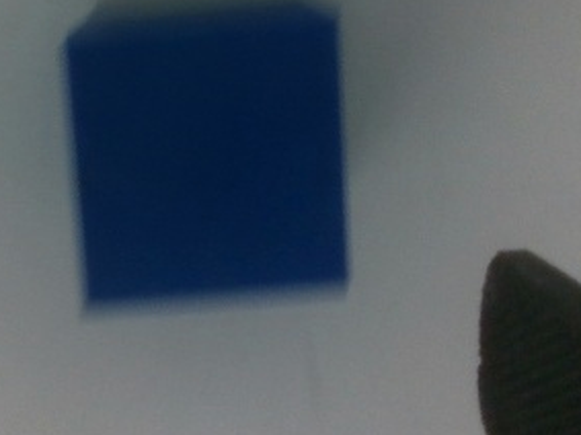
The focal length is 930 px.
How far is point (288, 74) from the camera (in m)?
0.172
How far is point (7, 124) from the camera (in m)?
0.221
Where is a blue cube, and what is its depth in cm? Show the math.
Position in the image: (202, 89)
Opposite edges: (76, 162), (342, 142)
Span in pixels = √((342 - 76)² + (162 - 142)²) = 267 px
Actual span ≈ 5.0 cm
Depth = focal length · actual span / span in pixels = 930 · 5.0 / 267 = 17.4 cm
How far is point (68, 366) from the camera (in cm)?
22.9
